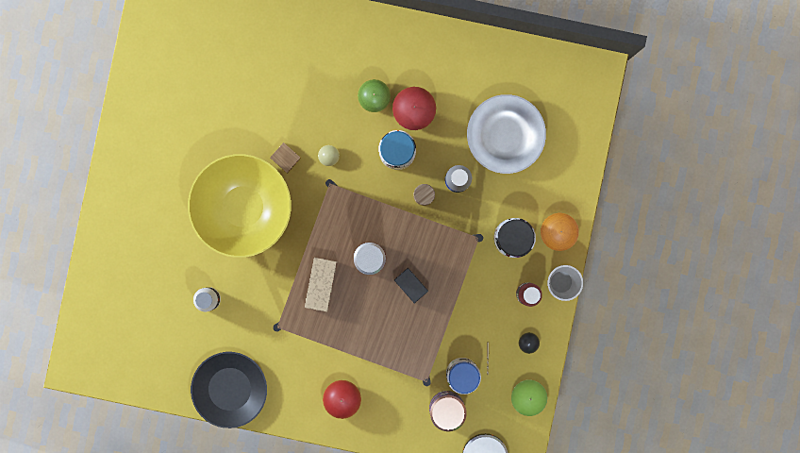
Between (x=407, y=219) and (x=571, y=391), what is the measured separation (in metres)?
1.15

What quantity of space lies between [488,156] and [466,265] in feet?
1.20

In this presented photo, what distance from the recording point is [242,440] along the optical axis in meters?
4.38

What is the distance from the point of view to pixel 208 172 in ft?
11.88

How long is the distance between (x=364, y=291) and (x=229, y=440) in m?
1.13

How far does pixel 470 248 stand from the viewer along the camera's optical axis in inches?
132.27

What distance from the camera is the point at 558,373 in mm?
3669

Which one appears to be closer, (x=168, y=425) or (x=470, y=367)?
(x=470, y=367)

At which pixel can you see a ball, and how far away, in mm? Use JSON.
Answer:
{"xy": [328, 155], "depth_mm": 3633}

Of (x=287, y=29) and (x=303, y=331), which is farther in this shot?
(x=287, y=29)

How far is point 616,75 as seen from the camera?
144.68 inches

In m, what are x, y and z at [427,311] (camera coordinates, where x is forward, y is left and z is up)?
(3.359, -0.048, -0.146)

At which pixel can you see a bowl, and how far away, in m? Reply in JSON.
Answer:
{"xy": [506, 134], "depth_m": 3.670}

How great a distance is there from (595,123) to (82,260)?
1.00m

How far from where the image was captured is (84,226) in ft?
12.05

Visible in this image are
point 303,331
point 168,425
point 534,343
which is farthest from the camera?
point 168,425

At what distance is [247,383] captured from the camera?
144.29 inches

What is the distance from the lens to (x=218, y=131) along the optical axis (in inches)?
144.62

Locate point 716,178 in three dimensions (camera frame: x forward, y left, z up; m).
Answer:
(4.386, -0.709, 0.107)
